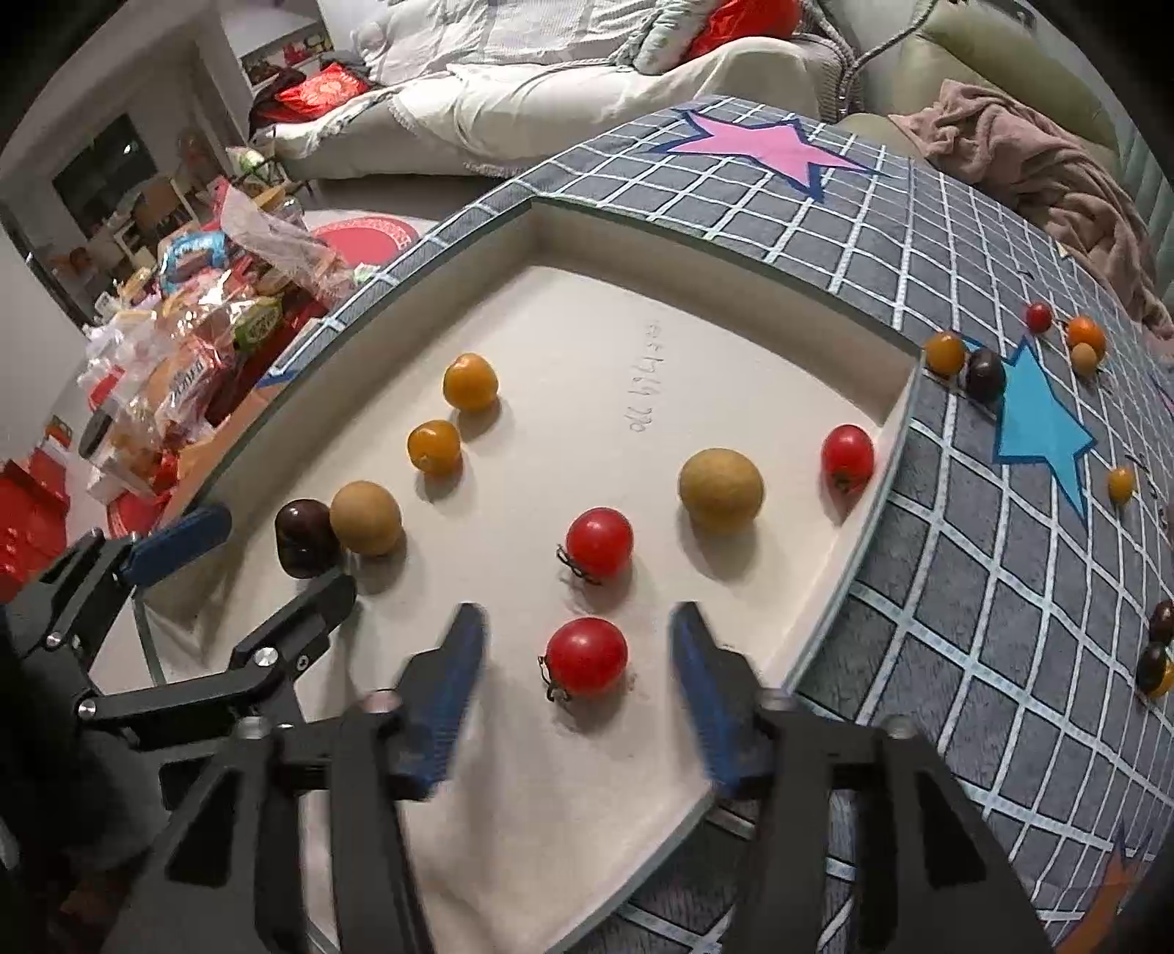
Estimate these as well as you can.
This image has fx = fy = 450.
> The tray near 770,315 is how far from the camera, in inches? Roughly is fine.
About 7 inches
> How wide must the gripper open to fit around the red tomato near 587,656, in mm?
About 25 millimeters
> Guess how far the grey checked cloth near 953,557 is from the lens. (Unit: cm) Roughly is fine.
About 13 centimeters
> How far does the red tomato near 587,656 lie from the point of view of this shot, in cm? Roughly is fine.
About 11 centimeters
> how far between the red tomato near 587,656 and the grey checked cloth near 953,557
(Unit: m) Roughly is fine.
About 0.15 meters
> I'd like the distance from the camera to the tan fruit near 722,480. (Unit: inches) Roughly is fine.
About 5 inches
